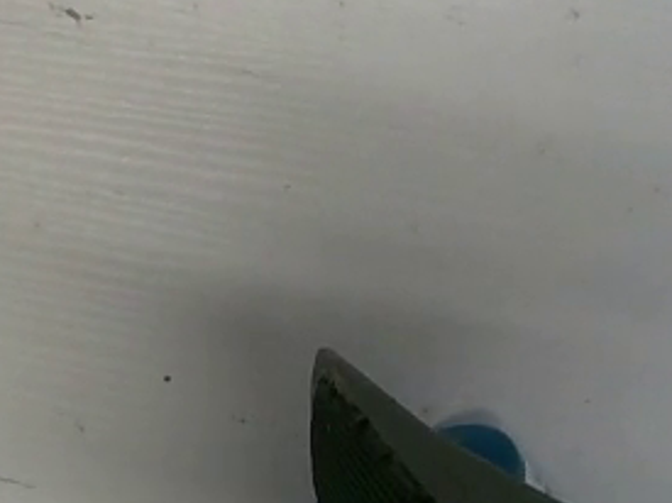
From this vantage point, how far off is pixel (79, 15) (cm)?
~23.8 cm
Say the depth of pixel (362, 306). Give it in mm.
~258 mm
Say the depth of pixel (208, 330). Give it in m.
~0.261 m
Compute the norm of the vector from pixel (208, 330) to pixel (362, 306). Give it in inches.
~1.7 in
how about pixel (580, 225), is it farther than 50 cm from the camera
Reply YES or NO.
NO
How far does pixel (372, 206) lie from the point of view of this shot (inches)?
~9.9 in
